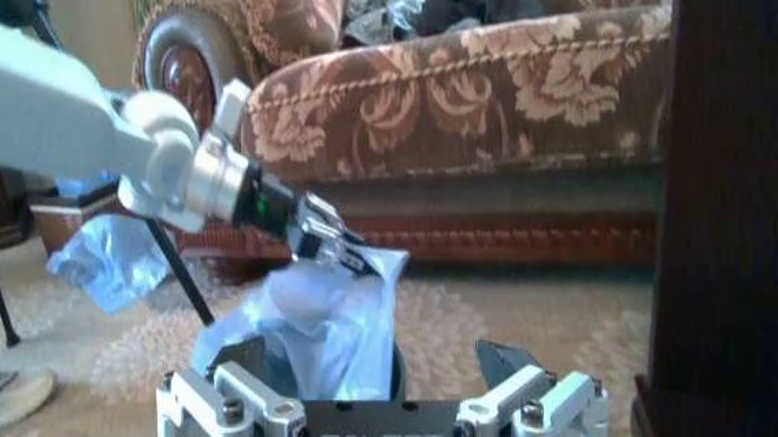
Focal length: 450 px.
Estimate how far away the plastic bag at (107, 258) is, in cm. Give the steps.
Physical span ≈ 30.4 cm
Edge pixels: (79, 229), (143, 296)
Apparent span = √((143 - 79)² + (296 - 229)²) = 93 px
Distance from the camera = focal length · physical span / apparent span = 450 · 30.4 / 93 = 147.1 cm
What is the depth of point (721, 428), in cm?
58.8
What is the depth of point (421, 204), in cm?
108.1
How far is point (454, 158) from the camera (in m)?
0.950
